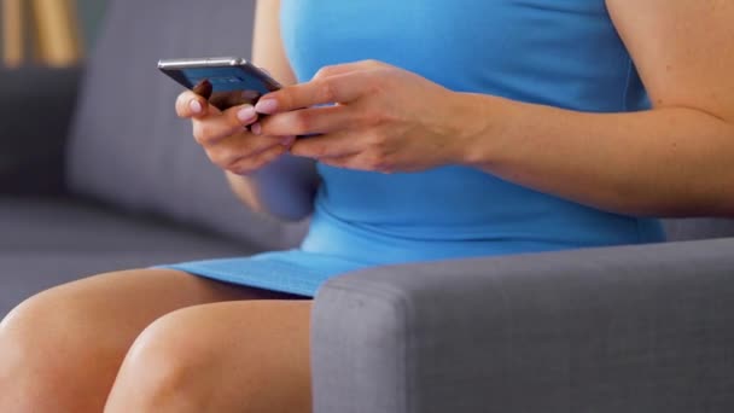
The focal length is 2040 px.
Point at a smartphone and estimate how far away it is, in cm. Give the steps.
Position in the image: (221, 79)
Edges: (158, 68), (279, 88)
Apparent size = sqrt((279 - 158)^2 + (88 - 68)^2) = 123 px
True size ≈ 9.3 cm
Distance from the camera = focal length * true size / apparent size = 2040 * 9.3 / 123 = 154.2 cm
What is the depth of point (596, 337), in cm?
144.5
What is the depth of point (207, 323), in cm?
152.5
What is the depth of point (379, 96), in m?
1.527
